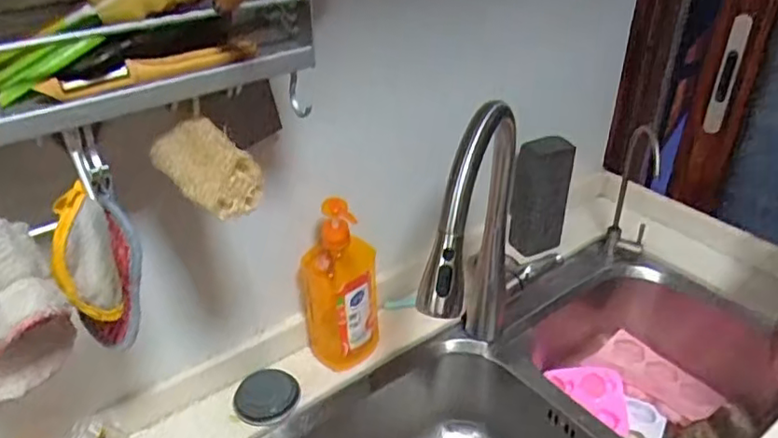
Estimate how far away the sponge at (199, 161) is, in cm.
51.2
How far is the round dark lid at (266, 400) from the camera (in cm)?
80.2
